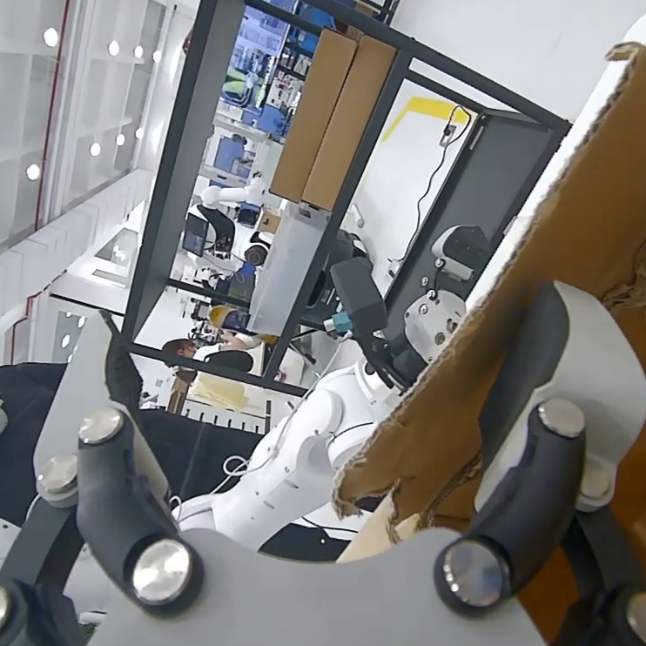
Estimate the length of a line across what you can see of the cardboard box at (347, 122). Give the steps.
True size ≈ 30.7 cm
Opposite edges: (314, 204), (380, 41)
Apparent size = √((380 − 314)² + (204 − 41)²) = 176 px
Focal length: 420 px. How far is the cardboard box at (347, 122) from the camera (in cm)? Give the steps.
Distance from the camera = focal length × true size / apparent size = 420 × 30.7 / 176 = 73.3 cm
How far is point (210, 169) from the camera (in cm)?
420.5
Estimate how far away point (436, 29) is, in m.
2.744
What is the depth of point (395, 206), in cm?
229.6
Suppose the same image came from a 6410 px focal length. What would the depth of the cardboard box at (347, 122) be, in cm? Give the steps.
Distance from the camera = focal length × true size / apparent size = 6410 × 30.7 / 176 = 1118.1 cm
